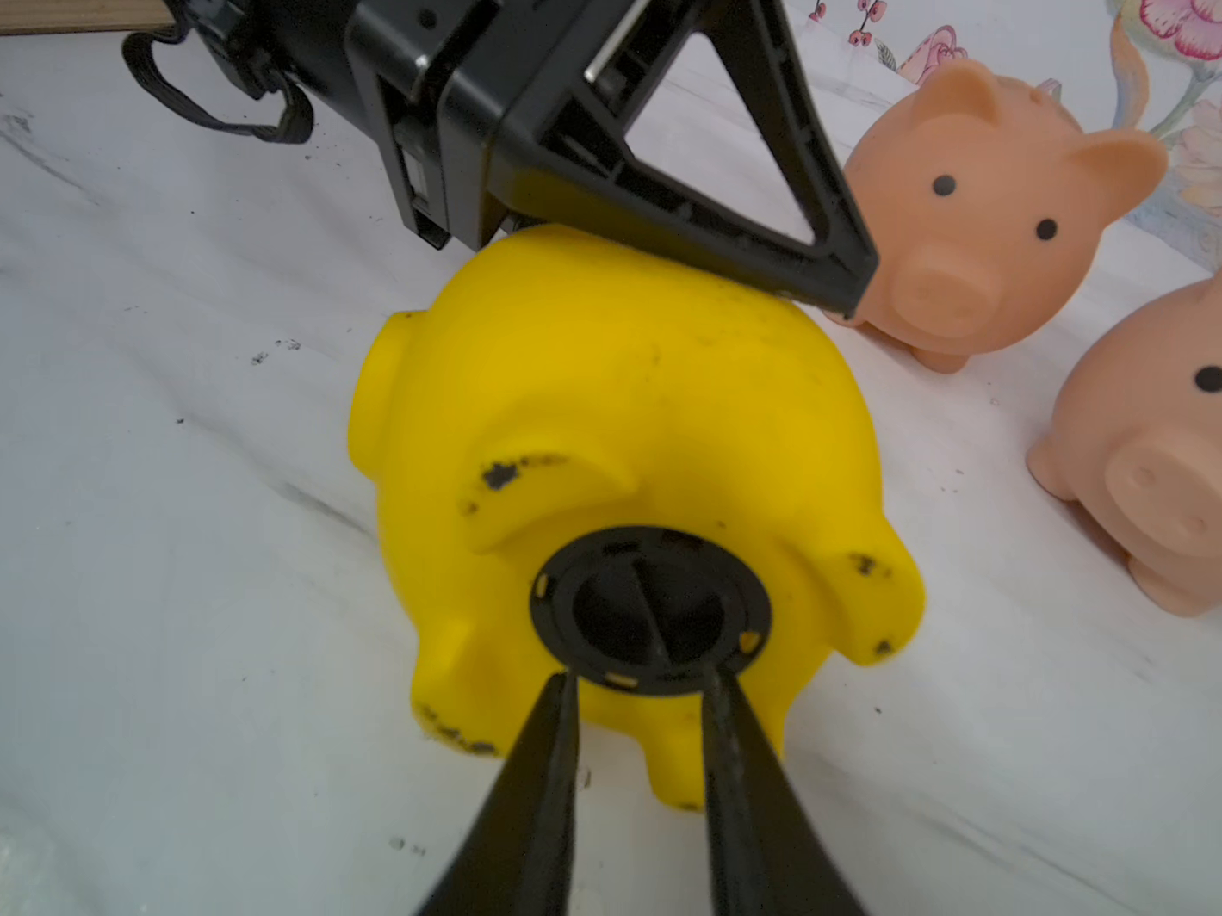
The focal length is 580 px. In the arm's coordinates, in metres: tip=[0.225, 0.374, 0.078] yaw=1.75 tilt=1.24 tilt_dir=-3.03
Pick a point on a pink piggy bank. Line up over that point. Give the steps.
Pink piggy bank: at (992, 193)
Spot straight below the gripper: (586, 796)
Offset right in the picture: about 0.121 m
Offset up in the picture: about 0.155 m
Picture right, in the arm's axes = (cos(yaw), sin(yaw)) = (cos(1.75), sin(1.75)) = (-0.178, 0.984)
Picture up, in the arm's axes = (-sin(yaw), cos(yaw)) = (-0.984, -0.178)
Move = offset right * picture right + offset up * picture up = 0.121 * (-0.178, 0.984) + 0.155 * (-0.984, -0.178) = (-0.174, 0.091) m
New position = tip + move = (0.225, 0.374) + (-0.174, 0.091) = (0.051, 0.465) m
Distance to move = sqrt((-0.174)^2 + 0.091^2) = 0.196 m
Lined up before the move (within 0.02 m)? 0.196 >= 0.02, so no
